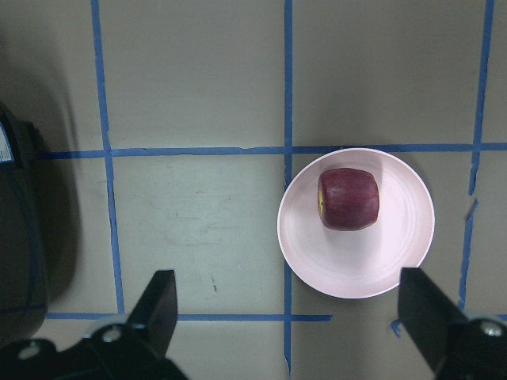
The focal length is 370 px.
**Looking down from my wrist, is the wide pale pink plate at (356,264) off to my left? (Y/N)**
N

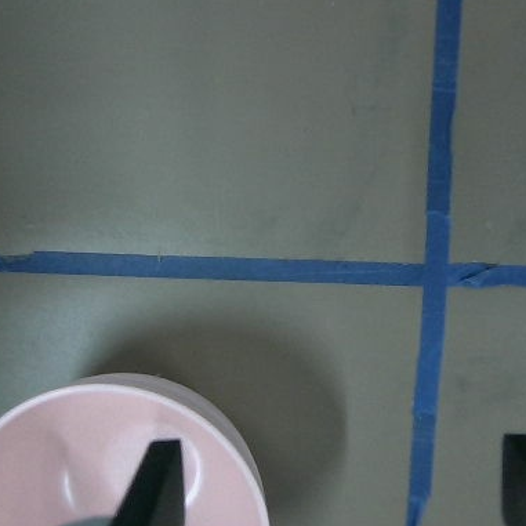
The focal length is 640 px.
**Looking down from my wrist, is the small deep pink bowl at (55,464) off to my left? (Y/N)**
Y

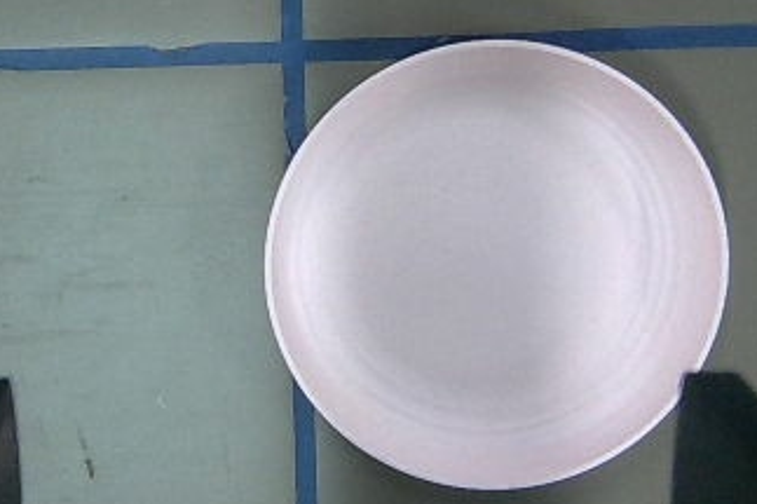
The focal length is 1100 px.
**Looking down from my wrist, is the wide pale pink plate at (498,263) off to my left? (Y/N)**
N

